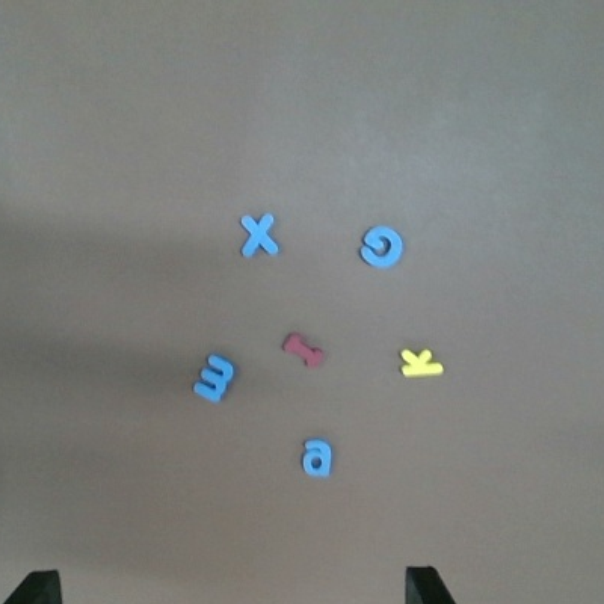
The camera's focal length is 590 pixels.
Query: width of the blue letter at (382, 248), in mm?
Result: roughly 32 mm
